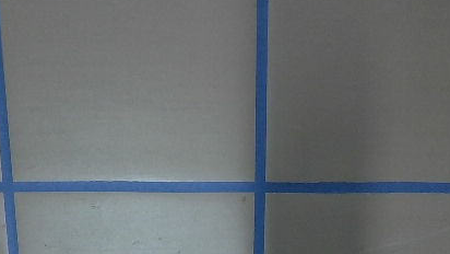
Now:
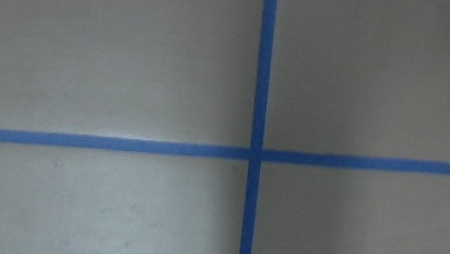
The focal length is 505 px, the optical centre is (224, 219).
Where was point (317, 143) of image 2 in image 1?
[313, 173]
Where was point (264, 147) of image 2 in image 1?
[267, 180]
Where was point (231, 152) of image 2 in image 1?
[239, 186]
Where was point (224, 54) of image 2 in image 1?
[227, 105]
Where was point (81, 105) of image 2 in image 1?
[112, 156]
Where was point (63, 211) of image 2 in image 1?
[101, 246]
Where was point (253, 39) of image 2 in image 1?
[251, 91]
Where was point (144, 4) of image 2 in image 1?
[159, 71]
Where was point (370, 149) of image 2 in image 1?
[359, 174]
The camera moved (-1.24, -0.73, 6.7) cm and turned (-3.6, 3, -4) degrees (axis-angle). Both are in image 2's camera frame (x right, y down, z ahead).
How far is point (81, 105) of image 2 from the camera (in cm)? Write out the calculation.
In image 1: (112, 156)
Lens distortion: small
Corrected for the turn = (112, 156) rotated by (3.6, -3, 4) degrees = (89, 114)
Disparity in y = 114 − 105 = 9 px, too small to triangulate
Depth by eye ≈ 39.3 cm
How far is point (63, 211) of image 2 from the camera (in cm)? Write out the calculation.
In image 1: (101, 246)
Lens distortion: small
Corrected for the turn = (101, 246) rotated by (3.6, -3, 4) degrees = (72, 205)
Disparity in x = 72 − 63 = 9 px, too small to triangulate
Depth by eye ≈ 41.7 cm
